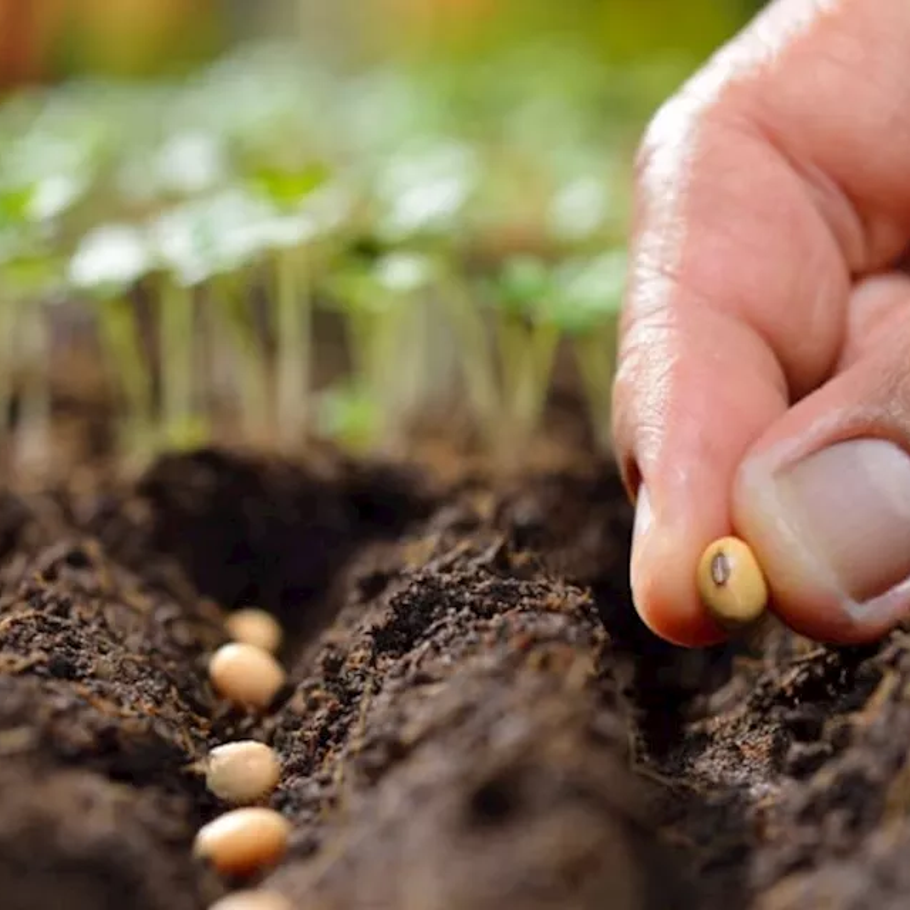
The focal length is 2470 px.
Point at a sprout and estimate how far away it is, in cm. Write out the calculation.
Position in the image: (118, 317)
Endpoints: (105, 226), (140, 452)
Size in the image = sqrt((140 - 105)**2 + (452 - 226)**2) = 229 px
Physical size ~ 3.8 cm
Distance = focal length * physical size / size in the image = 2470 * 3.8 / 229 = 41.0 cm
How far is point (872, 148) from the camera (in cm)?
34.1
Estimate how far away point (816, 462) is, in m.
0.286
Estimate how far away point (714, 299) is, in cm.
32.6
